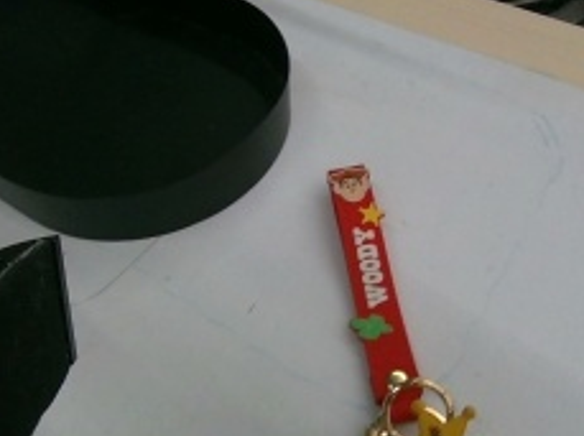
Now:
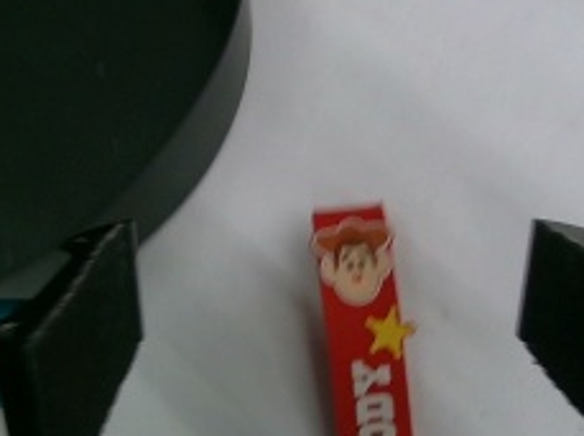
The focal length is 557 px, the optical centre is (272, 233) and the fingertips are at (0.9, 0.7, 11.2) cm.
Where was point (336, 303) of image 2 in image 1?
[341, 201]
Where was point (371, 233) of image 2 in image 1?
[357, 172]
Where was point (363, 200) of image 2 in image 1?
[354, 163]
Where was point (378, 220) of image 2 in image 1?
[361, 168]
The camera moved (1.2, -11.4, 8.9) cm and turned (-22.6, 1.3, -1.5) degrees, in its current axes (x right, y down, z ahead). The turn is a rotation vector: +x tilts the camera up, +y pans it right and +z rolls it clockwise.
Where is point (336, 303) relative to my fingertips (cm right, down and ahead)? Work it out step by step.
In image 1: (341, 201)
Lens distortion: small
With the camera's turn undone = (341, 201) rotated by (22.6, -1.3, 1.5) degrees = (339, -35)
Disparity in y = -35 - 303 = -338 px
Pixels from centre = -35 - 233 = -268 px
Depth = (focal length * move down - pixels from centre * move ahead) / disparity = (557 * (-11.4) - (-268) * 8.9) / (-338) = (-6349.8 - (-2385.2)) / (-338) = -3964.6 / (-338) = 11.7 cm
Right of the camera = (x - centre x) * depth / focal length = (336 - 272) * 11.7 / 557 = 1.3 cm
Down from the camera = (y - centre y) * depth / focal length = (303 - 233) * 11.7 / 557 = 1.5 cm
Offset = (right, down, depth) - fingertips = (1.3, 1.5, 11.7) - (0.9, 0.7, 11.2) = (0.4, 0.8, 0.5) cm
Would the fingertips close on that exact spot? yes
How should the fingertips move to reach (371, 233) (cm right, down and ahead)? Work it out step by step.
In image 1: (357, 172)
Lens distortion: small
With the camera's turn undone = (357, 172) rotated by (22.6, -1.3, 1.5) degrees = (359, -71)
Disparity in y = -71 - 233 = -304 px
Pixels from centre = -71 - 233 = -304 px
Depth = (focal length * move down - pixels from centre * move ahead) / disparity = (557 * (-11.4) - (-304) * 8.9) / (-304) = (-6349.8 - (-2705.6)) / (-304) = -3644.2 / (-304) = 12.0 cm
Right of the camera = (x - centre x) * depth / focal length = (371 - 272) * 12.0 / 557 = 2.1 cm
Down from the camera = (y - centre y) * depth / focal length = (233 - 233) * 12.0 / 557 = 0.0 cm
Offset = (right, down, depth) - fingertips = (2.1, 0.0, 12.0) - (0.9, 0.7, 11.2) = (1.2, -0.7, 0.8) cm
Would the fingertips close on that exact spot? maybe
